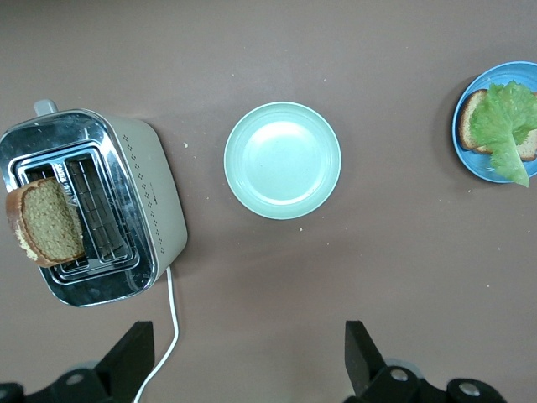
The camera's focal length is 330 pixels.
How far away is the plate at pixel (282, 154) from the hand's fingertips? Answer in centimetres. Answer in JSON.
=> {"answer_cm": 42.8}
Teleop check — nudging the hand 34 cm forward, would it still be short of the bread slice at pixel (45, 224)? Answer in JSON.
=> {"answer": false}
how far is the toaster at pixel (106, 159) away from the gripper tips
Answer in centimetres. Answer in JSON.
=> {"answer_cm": 32.0}
